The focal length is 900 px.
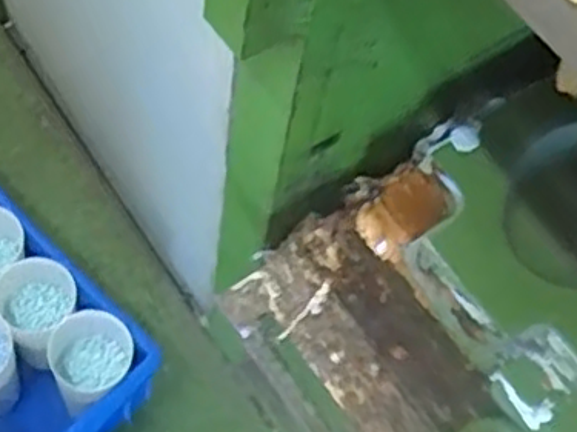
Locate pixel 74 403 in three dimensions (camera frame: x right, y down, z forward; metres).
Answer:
(-0.168, 0.148, 0.695)

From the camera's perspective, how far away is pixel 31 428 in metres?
0.754

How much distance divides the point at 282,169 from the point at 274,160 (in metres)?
0.011

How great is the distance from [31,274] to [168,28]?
45.0 cm

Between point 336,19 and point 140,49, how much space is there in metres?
0.688

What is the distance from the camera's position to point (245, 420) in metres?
0.770

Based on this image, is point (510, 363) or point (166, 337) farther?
point (166, 337)

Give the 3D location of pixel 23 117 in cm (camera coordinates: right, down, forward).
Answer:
(-27.4, -10.2, 91.4)

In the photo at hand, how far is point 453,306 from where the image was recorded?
1.624ft

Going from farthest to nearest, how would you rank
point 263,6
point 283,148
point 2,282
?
point 2,282 → point 283,148 → point 263,6

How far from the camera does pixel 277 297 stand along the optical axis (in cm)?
50.2

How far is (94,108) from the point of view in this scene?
3.489 ft

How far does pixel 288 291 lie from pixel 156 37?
642 mm

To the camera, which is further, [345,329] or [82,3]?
[82,3]

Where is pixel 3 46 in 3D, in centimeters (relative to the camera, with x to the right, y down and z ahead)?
(-30.9, -18.4, 95.4)

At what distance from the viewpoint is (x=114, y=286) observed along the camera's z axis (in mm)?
834

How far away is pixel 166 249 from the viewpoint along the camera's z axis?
84.0 cm

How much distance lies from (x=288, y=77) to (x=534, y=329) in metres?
0.180

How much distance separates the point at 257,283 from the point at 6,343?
0.938ft

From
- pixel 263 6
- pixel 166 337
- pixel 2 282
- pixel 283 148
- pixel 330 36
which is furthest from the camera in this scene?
pixel 166 337

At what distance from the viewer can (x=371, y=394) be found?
0.486 meters

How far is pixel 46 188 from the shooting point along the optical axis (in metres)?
0.864

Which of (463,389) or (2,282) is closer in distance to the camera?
(463,389)
